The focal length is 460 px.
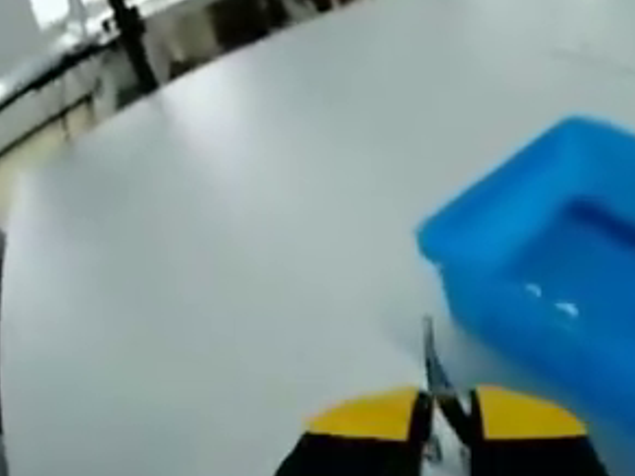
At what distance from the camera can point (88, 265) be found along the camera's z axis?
35.1 centimetres

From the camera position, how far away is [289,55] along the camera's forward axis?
1.969 feet

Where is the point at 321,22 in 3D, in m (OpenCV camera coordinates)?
(-0.005, -0.341, 0.689)

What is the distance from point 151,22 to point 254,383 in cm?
191.1

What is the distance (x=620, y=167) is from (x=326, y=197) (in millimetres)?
193

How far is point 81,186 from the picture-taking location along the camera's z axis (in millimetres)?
474

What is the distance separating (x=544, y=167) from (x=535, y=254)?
4.7 cm

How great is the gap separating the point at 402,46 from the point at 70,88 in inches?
143.54

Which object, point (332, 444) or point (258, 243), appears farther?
point (258, 243)

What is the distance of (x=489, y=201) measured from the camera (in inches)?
7.99

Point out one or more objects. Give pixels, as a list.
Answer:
- tweezers (433, 365)

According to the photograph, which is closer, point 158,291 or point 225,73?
point 158,291

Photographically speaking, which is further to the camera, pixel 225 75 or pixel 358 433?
pixel 225 75

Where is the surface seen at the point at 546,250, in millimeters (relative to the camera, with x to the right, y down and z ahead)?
(119, 9, 222)

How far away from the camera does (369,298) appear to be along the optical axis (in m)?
0.243

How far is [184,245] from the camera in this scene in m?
0.330

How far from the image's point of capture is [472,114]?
350 millimetres

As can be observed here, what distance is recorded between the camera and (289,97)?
0.481 metres
